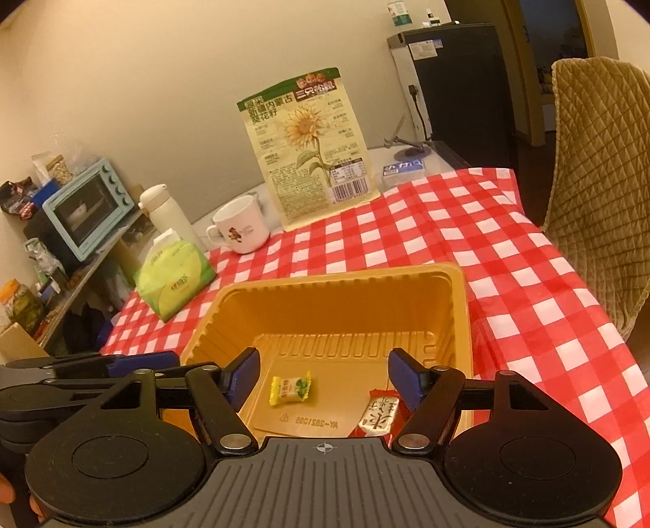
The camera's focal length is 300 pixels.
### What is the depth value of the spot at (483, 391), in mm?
81

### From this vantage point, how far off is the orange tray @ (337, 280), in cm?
29.8

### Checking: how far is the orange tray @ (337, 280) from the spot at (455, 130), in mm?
744

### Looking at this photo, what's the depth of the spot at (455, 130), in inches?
30.0

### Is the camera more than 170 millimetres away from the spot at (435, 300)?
Yes.

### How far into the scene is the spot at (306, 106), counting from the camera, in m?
0.471

